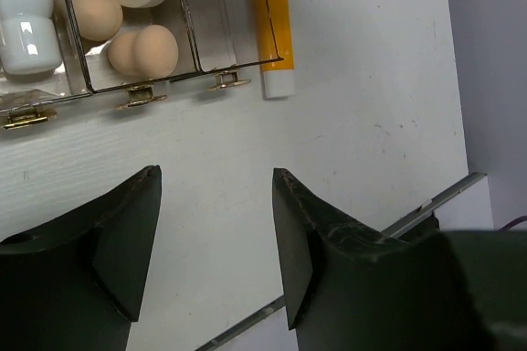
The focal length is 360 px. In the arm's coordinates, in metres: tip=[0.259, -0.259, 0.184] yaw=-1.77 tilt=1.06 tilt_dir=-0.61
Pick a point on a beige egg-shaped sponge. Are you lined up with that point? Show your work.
Beige egg-shaped sponge: pixel (98, 8)
Going straight down, the gripper lands at: (102, 163)
Error right in the picture: about -0.019 m
Error up in the picture: about 0.105 m
Picture right, in the arm's axes = (cos(yaw), sin(yaw)) = (cos(-1.77), sin(-1.77)) = (-0.198, -0.980)
Picture up, in the arm's axes = (-sin(yaw), cos(yaw)) = (0.980, -0.198)
Move = error right * picture right + error up * picture up = -0.019 * (-0.198, -0.980) + 0.105 * (0.980, -0.198) = (0.107, -0.002) m
Target = tip + move = (0.259, -0.259) + (0.107, -0.002) = (0.366, -0.261) m
Distance to move = sqrt(0.107^2 + (-0.002)^2) = 0.107 m
Lined up (within 0.02 m)? 0.107 >= 0.02, so no
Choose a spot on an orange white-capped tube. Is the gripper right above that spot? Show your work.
Orange white-capped tube: pixel (278, 76)
Going straight down, the gripper lands at: (102, 163)
Error right in the picture: about 0.166 m
Error up in the picture: about 0.087 m
Picture right, in the arm's axes = (cos(yaw), sin(yaw)) = (cos(-1.77), sin(-1.77)) = (-0.198, -0.980)
Picture up, in the arm's axes = (-sin(yaw), cos(yaw)) = (0.980, -0.198)
Move = error right * picture right + error up * picture up = 0.166 * (-0.198, -0.980) + 0.087 * (0.980, -0.198) = (0.052, -0.180) m
Target = tip + move = (0.259, -0.259) + (0.052, -0.180) = (0.311, -0.439) m
Distance to move = sqrt(0.052^2 + (-0.180)^2) = 0.187 m
Lined up (within 0.02 m)? 0.187 >= 0.02, so no
